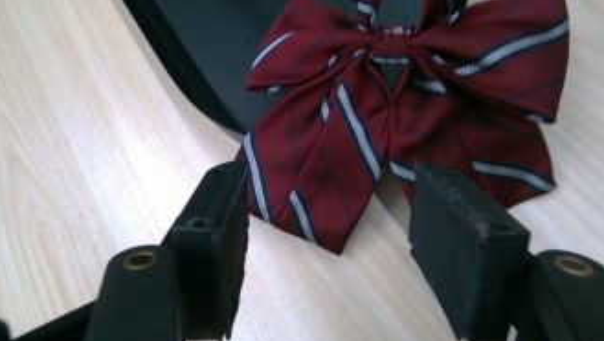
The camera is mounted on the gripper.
Which has more distance from the camera: the black oval metal tray at (206, 4) or point (290, 178)?
Probably the black oval metal tray at (206, 4).
Give me the depth of point (443, 327).
174 millimeters or so.
i need the depth for the pale wooden table at (21, 125)
243 millimeters, roughly.
Estimate depth: point (314, 92).
Close to 173 millimeters.
